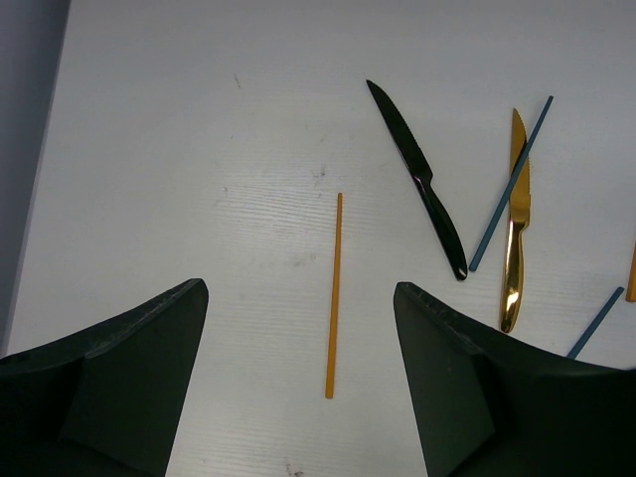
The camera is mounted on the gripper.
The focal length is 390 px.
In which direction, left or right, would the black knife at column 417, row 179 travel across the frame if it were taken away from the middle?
right
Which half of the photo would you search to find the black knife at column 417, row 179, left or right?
right
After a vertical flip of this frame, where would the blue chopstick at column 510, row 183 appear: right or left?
right
